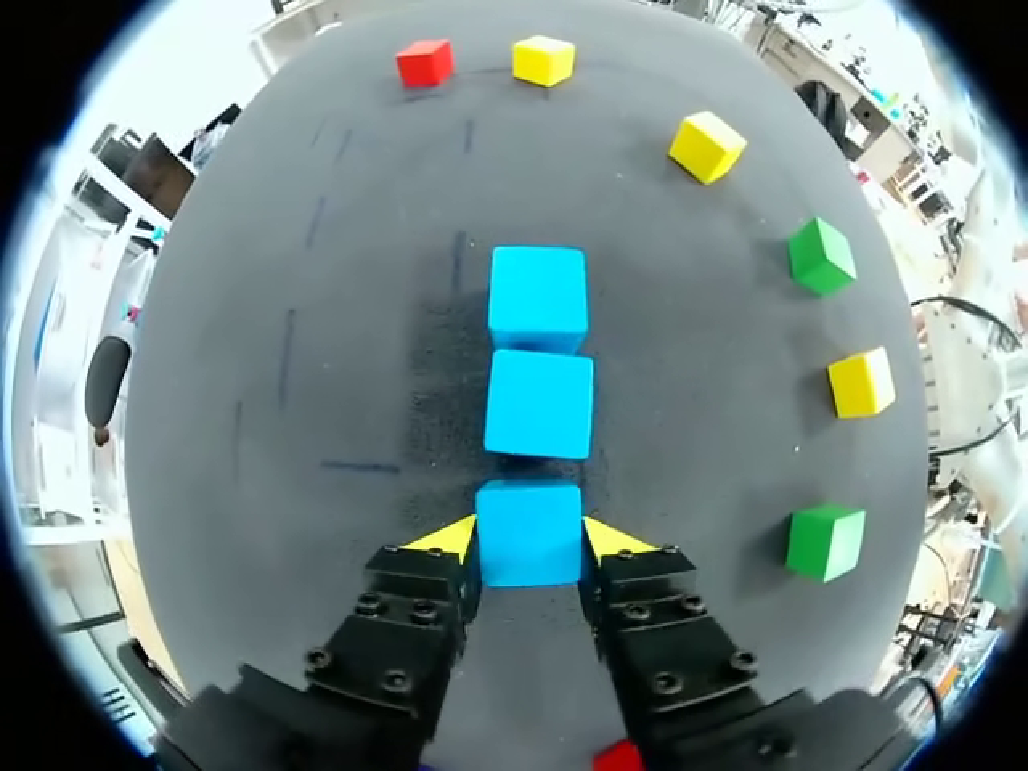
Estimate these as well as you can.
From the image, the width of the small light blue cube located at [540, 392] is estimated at 1.2 in.
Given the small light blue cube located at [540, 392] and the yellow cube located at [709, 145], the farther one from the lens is the yellow cube.
